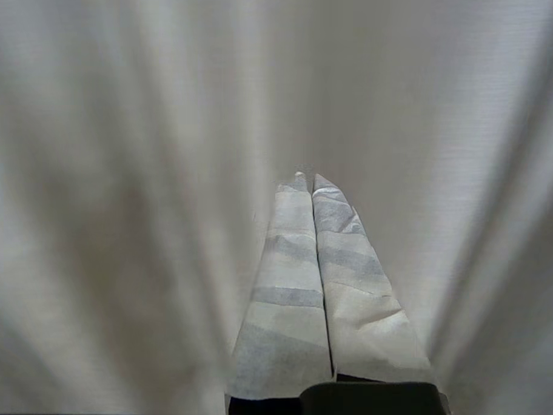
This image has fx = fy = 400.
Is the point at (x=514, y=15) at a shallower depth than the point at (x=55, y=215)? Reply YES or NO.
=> YES
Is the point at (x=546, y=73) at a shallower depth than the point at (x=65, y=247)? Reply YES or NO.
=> YES
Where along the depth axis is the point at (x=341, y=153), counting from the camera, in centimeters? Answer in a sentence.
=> From the viewpoint of this photo, the point at (x=341, y=153) is 28.1 cm away.
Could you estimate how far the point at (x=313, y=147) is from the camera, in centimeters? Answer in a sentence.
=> From the viewpoint of this photo, the point at (x=313, y=147) is 27.6 cm away.
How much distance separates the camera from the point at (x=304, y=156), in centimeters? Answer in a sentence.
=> The depth of the point at (x=304, y=156) is 28.0 cm.
